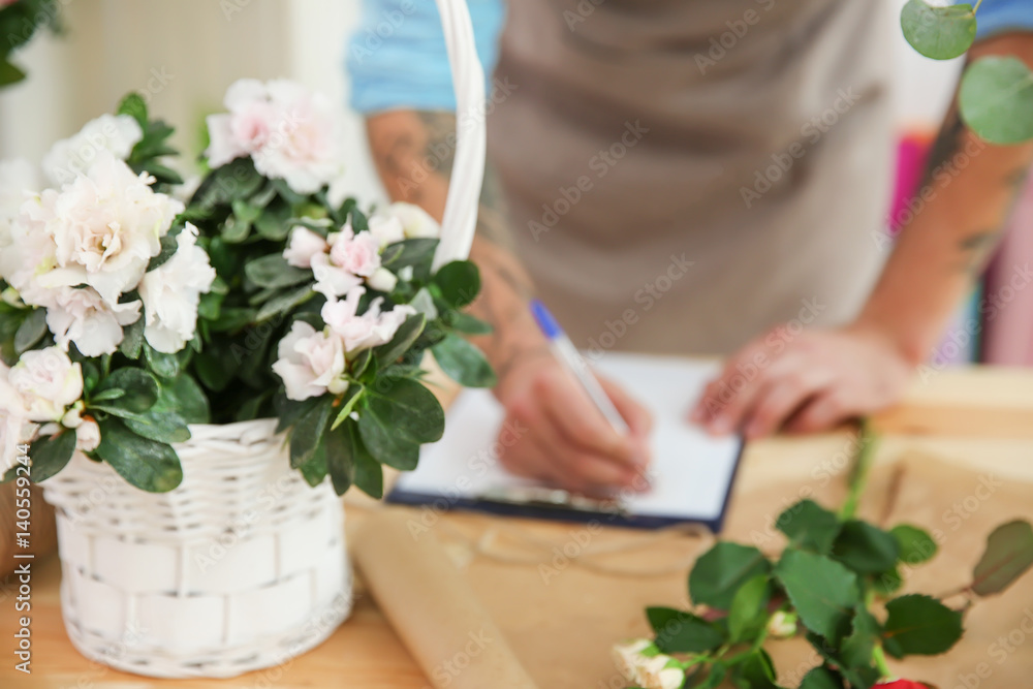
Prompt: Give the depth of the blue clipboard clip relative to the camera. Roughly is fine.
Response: Close to 35 in.

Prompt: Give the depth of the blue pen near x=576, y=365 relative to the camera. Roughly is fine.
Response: Close to 37 in.

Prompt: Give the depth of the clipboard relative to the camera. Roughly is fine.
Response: Close to 36 in.

